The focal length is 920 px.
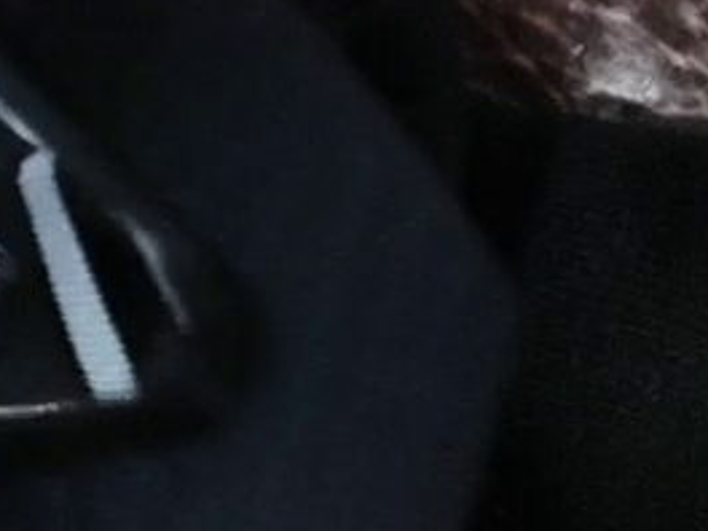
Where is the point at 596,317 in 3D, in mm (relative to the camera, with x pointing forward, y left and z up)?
(64, -17, -4)

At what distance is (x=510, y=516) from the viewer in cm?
7.3

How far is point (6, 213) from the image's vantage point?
80mm

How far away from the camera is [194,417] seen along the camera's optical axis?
0.124 ft

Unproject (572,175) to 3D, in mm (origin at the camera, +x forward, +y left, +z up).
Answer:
(63, -15, 6)

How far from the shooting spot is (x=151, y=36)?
35 mm

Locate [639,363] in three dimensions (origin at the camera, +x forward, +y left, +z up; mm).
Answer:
(63, -20, -7)

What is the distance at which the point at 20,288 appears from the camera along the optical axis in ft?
0.265

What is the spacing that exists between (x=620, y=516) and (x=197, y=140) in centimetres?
4.7

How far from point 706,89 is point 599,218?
0.012m

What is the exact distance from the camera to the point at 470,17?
0.209ft

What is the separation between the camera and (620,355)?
0.064 metres

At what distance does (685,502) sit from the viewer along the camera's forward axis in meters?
0.063

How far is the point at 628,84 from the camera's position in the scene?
0.193 feet
